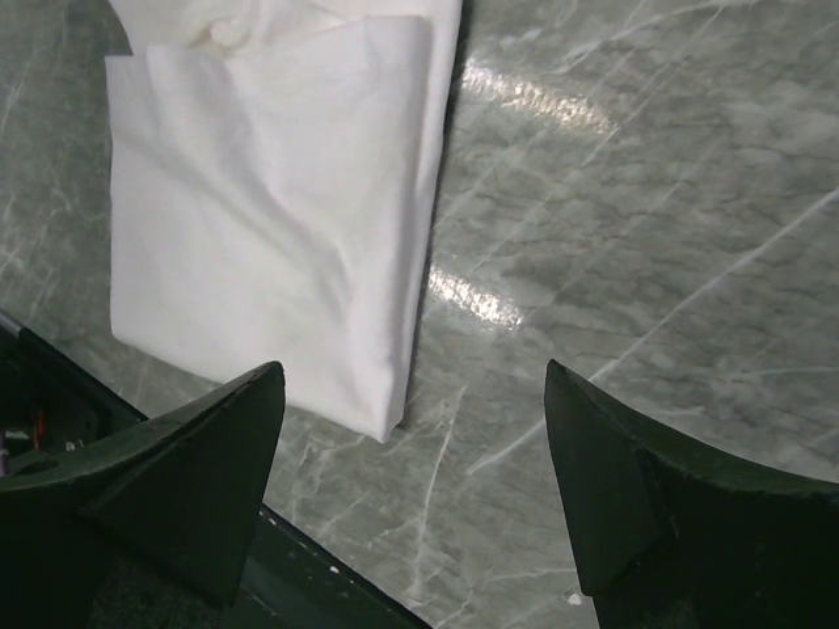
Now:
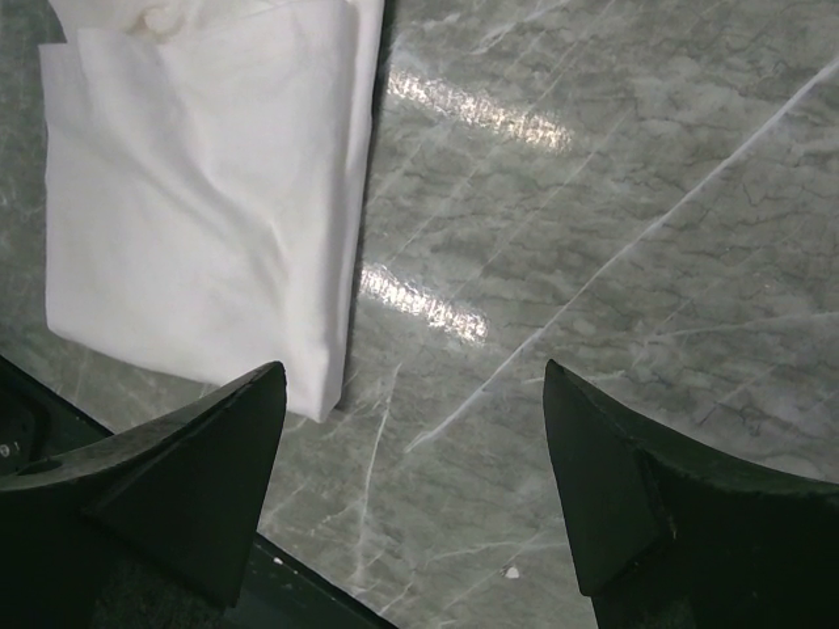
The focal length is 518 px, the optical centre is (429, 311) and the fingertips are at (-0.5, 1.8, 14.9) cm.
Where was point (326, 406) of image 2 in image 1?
[389, 425]
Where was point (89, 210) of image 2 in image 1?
[154, 222]
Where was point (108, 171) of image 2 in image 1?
[174, 185]
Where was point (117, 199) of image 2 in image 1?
[183, 214]
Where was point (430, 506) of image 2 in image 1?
[491, 528]
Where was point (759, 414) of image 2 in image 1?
out of view
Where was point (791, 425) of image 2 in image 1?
out of view
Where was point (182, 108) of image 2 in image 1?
[249, 125]
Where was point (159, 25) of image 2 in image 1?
[225, 39]
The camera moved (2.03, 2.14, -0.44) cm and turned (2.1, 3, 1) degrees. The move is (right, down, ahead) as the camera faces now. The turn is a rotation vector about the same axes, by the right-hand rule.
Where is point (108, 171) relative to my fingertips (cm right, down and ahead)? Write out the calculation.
In image 1: (174, 185)
Lens distortion: small
With the camera's turn undone = (174, 185) rotated by (-2.1, -3, -1) degrees = (140, 207)
Disparity in y = 207 - 171 = 36 px
Pixels from centre = 207 - 311 = -104 px
Depth = (focal length * move down - pixels from centre * move ahead) / disparity = (518 * 2.14 - (-104) * (-0.44)) / 36 = (1108.52 - 45.76) / 36 = 1062.76 / 36 = 29.5 cm
Right of the camera ≈ -18.6 cm
Down from the camera ≈ -8.1 cm
Offset = (right, down, depth) - fingertips = (-18.6, -8.1, 29.5) - (-0.5, 1.8, 14.9) = (-18.1, -9.9, 14.6) cm
Would the fingertips close on that exact spot? no
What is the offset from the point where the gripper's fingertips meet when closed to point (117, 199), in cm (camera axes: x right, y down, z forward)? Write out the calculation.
In image 1: (183, 214)
Lens distortion: small
With the camera's turn undone = (183, 214) rotated by (-2.1, -3, -1) degrees = (149, 236)
Disparity in y = 236 - 199 = 37 px
Pixels from centre = 236 - 311 = -75 px
Depth = (focal length * move down - pixels from centre * move ahead) / disparity = (518 * 2.14 - (-75) * (-0.44)) / 37 = (1108.52 - 33) / 37 = 1075.52 / 37 = 29.1 cm
Right of the camera ≈ -17.8 cm
Down from the camera ≈ -6.4 cm
Offset = (right, down, depth) - fingertips = (-17.8, -6.4, 29.1) - (-0.5, 1.8, 14.9) = (-17.3, -8.2, 14.2) cm
Would the fingertips close on that exact spot? no
